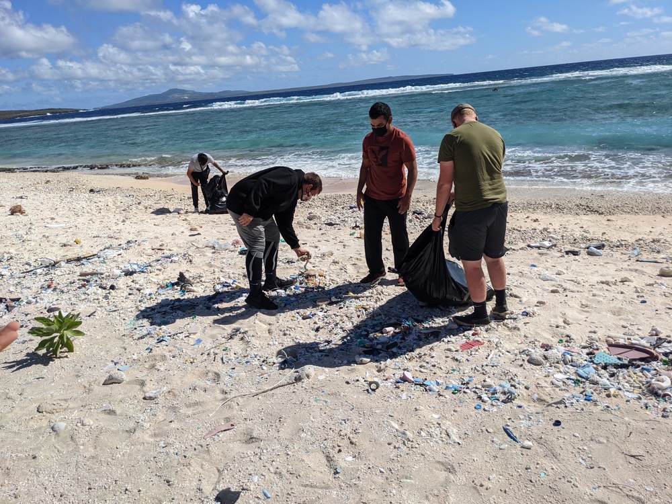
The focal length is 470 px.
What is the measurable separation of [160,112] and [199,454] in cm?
6451

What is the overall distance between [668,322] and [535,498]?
2172 mm

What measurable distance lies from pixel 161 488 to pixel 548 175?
960cm

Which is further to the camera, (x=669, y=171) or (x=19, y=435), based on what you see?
(x=669, y=171)

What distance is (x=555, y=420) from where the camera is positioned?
2602 mm

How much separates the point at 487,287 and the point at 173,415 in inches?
108

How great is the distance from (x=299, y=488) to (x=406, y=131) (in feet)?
57.3

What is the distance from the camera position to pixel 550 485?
2201mm

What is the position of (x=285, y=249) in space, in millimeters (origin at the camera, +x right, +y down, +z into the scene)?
(-611, -28, 5715)

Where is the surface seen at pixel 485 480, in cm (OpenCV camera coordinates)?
(71, 109, 226)

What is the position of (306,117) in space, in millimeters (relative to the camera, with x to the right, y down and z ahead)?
(-1763, -8085, 28625)

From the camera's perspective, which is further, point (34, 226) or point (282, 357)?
point (34, 226)

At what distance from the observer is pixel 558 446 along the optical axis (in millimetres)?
2424

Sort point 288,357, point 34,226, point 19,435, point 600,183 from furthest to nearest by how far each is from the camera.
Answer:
point 600,183 → point 34,226 → point 288,357 → point 19,435

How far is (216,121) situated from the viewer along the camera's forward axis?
33562 millimetres

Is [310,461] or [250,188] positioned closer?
[310,461]

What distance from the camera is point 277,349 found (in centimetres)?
355

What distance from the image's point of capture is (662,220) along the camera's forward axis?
6.54 m

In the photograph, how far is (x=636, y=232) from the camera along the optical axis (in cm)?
612

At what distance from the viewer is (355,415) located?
2748 millimetres

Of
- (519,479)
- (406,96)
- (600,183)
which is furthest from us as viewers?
(406,96)

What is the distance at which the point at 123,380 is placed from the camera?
10.5 ft

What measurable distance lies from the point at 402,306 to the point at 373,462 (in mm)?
1874
